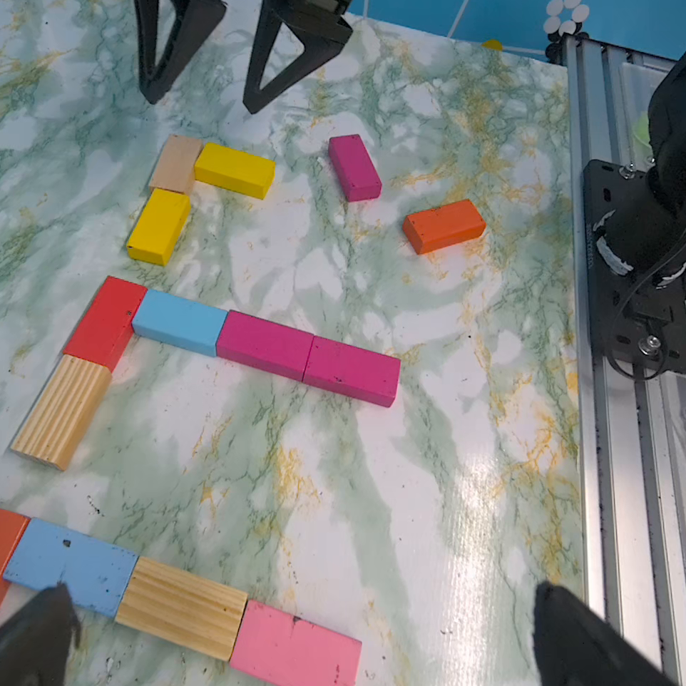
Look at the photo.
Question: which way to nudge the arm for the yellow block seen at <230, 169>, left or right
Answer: Going by the photo, left.

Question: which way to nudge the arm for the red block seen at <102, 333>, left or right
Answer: Going by the photo, left.

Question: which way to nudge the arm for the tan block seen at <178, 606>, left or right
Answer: Going by the photo, left.

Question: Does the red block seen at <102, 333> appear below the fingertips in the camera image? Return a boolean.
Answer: False.

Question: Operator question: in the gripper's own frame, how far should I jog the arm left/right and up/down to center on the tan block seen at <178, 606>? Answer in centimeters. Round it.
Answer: The alignment correction needed for the tan block seen at <178, 606> in the gripper's frame is 6 centimeters to the left and 13 centimeters down.

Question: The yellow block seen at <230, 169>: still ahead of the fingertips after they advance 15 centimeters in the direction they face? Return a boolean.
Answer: True

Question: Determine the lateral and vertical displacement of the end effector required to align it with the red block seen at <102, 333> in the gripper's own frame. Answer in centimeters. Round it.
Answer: The sideways and vertical offset from the gripper's axis to the red block seen at <102, 333> is 12 centimeters to the left and 5 centimeters down.

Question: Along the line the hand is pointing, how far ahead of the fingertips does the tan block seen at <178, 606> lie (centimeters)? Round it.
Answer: The tan block seen at <178, 606> is 10 centimeters ahead.

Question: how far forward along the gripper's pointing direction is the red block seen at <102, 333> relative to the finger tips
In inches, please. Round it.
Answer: Roughly 9 inches.

